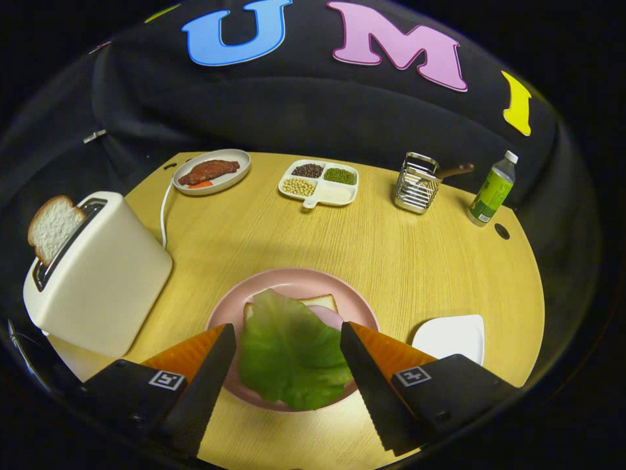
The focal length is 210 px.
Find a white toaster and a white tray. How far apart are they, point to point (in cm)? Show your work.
White toaster: at (105, 252), depth: about 17.4 cm
White tray: at (334, 193), depth: about 41.3 cm
Difference across the image: about 32.2 cm
Depth difference = 41.3 - 17.4 = 23.9 cm
Total distance = sqrt(difference across the image^2 + depth difference^2) = sqrt(32.2^2 + 23.9^2) = 40.1 cm
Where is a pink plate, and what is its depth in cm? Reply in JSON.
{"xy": [300, 282], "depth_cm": 27.5}
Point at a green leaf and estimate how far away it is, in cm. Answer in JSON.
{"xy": [291, 363], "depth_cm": 18.0}
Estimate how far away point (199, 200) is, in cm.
43.6
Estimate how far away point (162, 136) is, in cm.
62.1
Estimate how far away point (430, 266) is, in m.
0.299
